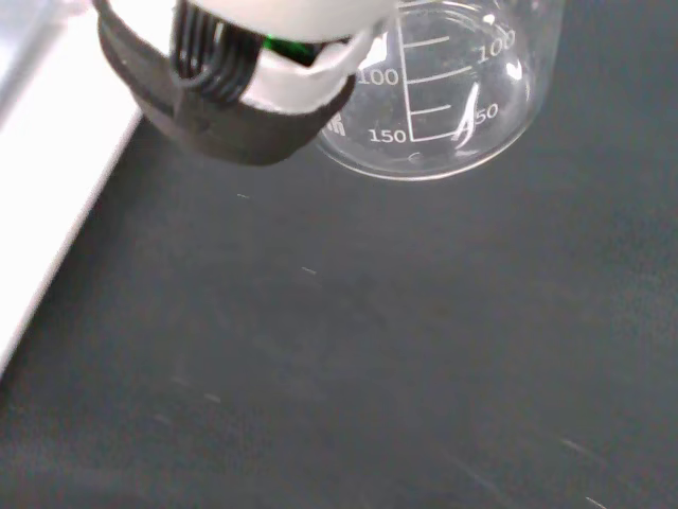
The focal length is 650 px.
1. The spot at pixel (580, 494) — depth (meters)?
0.217 m
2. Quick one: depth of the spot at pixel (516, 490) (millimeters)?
219 mm
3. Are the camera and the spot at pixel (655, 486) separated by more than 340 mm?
no
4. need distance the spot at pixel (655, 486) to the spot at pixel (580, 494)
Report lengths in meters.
0.025 m
